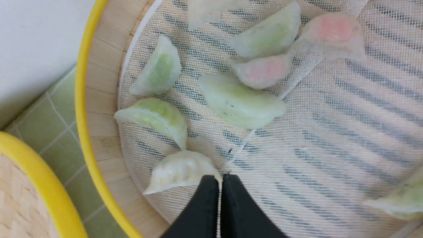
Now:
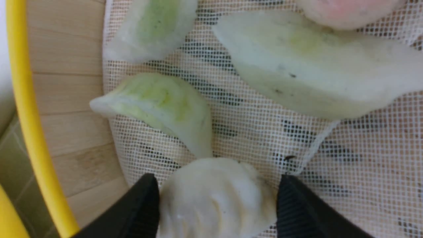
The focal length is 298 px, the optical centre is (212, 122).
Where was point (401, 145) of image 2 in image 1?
[278, 145]
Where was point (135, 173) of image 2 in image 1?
[133, 157]
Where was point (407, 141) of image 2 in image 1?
[281, 144]
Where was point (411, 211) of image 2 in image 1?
[281, 177]
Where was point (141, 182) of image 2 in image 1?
on the gripper
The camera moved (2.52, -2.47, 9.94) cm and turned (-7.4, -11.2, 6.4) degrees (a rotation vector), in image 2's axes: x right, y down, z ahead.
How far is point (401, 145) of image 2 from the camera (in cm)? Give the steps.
Match in image 1: (278, 145)
Lens distortion: small
With the camera's turn undone = (278, 145) rotated by (7.4, 11.2, -6.4) degrees = (343, 95)
Disparity in x = 343 − 401 = -58 px
Pixels from centre = 343 − 212 = 131 px
Depth = (focal length × move right − pixels from centre × move ahead) / disparity = (298 × 2.52 − 131 × 9.94) / (-58) = (750.96 − 1302.14) / (-58) = -551.18 / (-58) = 9.5 cm
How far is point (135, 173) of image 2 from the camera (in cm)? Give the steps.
Match in image 1: (133, 157)
Lens distortion: small
With the camera's turn undone = (133, 157) rotated by (7.4, 11.2, -6.4) degrees = (195, 123)
Disparity in x = 195 − 135 = 60 px
Pixels from centre = 195 − 212 = -17 px
Depth = (focal length × move right − pixels from centre × move ahead) / disparity = (298 × 2.52 − (-17) × 9.94) / 60 = (750.96 − (-168.98)) / 60 = 919.94 / 60 = 15.3 cm
